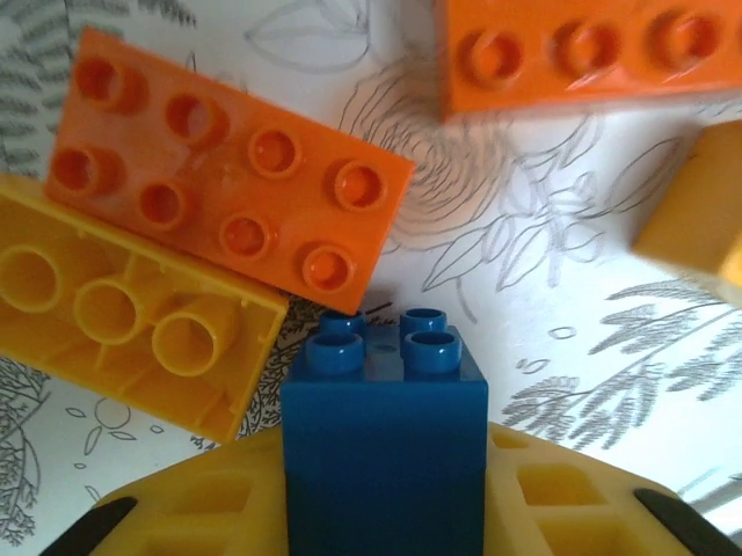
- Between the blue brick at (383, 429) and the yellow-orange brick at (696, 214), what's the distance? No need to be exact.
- 7 centimeters
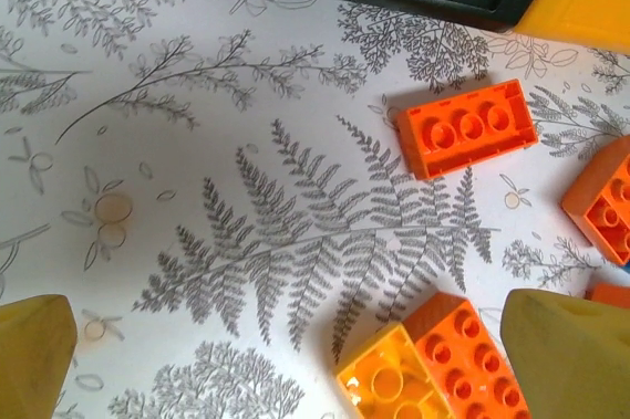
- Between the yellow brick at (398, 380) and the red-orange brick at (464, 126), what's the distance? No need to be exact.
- 11 centimeters
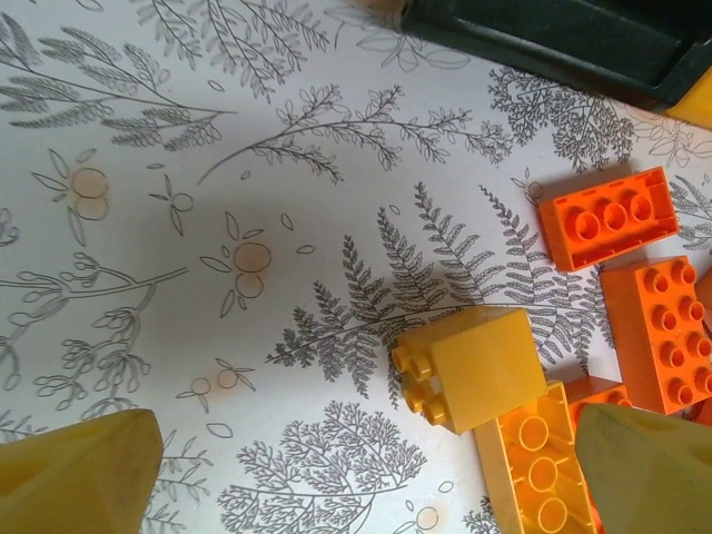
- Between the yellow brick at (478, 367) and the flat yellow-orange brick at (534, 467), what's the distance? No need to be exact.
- 6 centimeters
